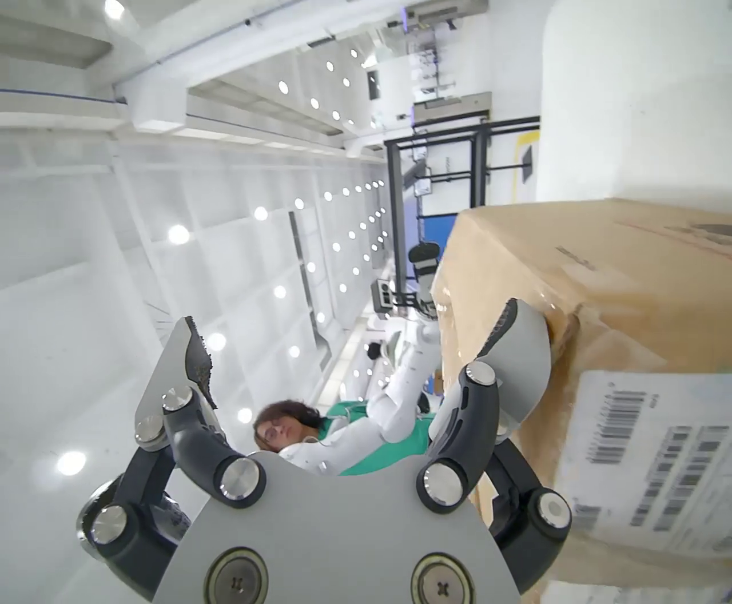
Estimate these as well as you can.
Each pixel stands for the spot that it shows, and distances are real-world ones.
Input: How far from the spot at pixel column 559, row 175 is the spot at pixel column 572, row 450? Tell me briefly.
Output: 47 centimeters or so.
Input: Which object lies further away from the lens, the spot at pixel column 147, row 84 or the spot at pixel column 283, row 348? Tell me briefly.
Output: My answer is the spot at pixel column 283, row 348.
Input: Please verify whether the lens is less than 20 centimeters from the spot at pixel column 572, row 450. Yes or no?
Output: Yes.
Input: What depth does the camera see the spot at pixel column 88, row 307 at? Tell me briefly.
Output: Close to 244 centimeters.
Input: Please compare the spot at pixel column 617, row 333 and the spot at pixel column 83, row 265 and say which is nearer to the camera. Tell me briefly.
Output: I'd say the spot at pixel column 617, row 333.
